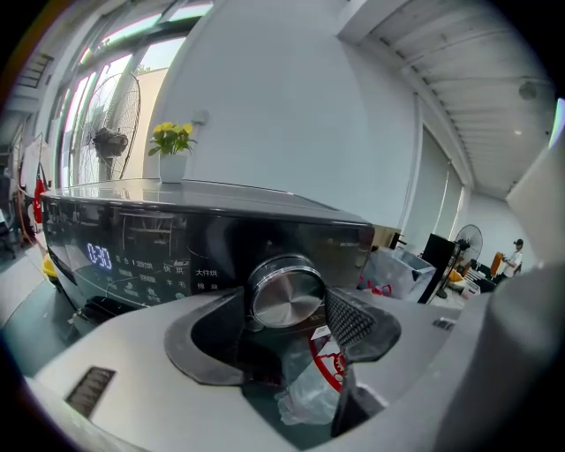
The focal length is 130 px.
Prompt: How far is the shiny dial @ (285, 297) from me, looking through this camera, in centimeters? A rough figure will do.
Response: 10 centimeters

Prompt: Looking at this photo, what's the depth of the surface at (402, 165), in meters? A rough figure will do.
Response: 1.02 meters

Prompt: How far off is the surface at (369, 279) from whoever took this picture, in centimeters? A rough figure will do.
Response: 115 centimeters

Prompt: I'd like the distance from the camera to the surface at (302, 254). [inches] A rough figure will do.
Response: 5 inches

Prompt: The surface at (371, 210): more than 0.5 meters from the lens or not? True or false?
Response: true

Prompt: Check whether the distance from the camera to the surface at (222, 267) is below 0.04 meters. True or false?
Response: false

